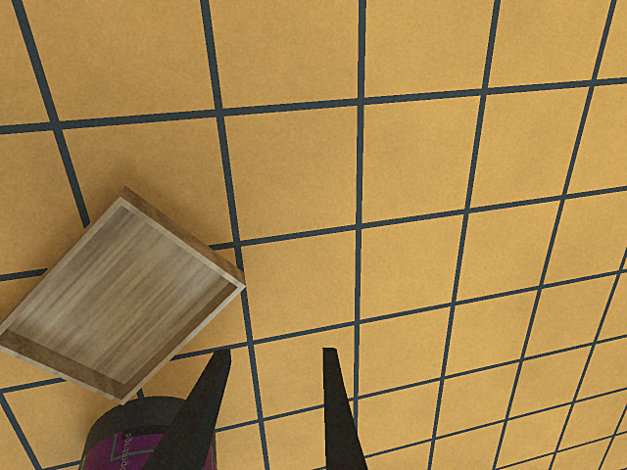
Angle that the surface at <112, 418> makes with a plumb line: 0°
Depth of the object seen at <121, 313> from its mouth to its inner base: 0.3 inches
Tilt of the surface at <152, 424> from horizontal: 89°
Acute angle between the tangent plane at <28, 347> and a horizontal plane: 90°
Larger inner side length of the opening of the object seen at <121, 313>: 2.6 inches
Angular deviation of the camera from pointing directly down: 30°
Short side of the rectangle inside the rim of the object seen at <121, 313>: 1.9 inches
